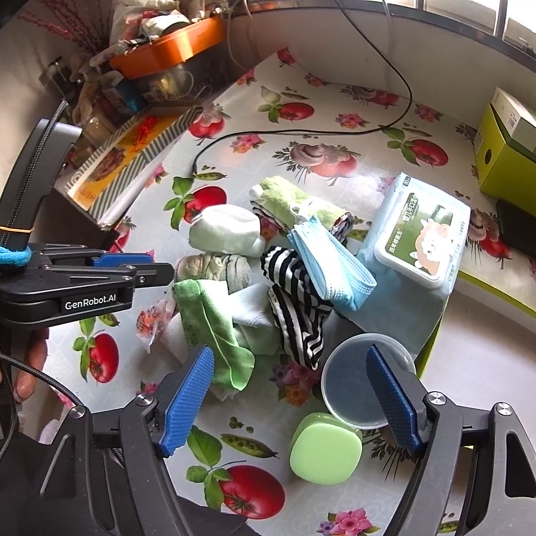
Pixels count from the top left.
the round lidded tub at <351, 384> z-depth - 16.7cm
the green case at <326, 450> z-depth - 14.7cm
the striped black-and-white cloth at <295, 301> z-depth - 20.3cm
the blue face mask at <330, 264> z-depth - 17.7cm
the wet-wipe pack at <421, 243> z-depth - 19.0cm
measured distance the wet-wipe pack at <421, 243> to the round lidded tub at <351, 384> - 12.6cm
